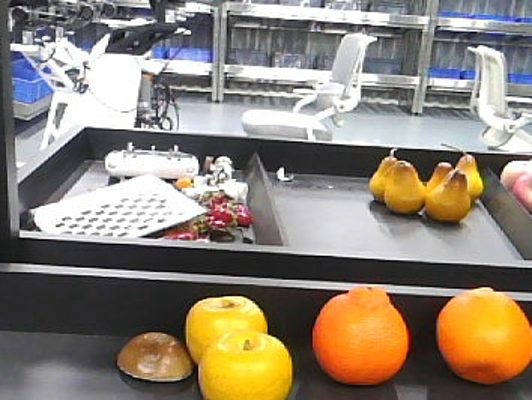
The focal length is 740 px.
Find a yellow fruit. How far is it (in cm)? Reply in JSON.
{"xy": [247, 367], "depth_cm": 63.2}
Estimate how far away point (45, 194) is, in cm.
121.9
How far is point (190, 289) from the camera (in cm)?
78.4
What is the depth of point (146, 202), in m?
1.132
